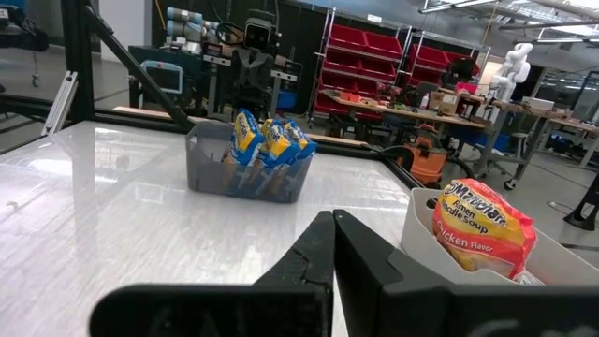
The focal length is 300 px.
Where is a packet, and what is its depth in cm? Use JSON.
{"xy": [483, 230], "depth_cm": 30.5}
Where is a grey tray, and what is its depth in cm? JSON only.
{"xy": [215, 177], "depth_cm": 44.8}
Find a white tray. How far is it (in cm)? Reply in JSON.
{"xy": [554, 265], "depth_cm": 35.3}
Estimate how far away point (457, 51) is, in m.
4.654
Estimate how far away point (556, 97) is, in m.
4.607
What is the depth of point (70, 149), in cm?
51.2
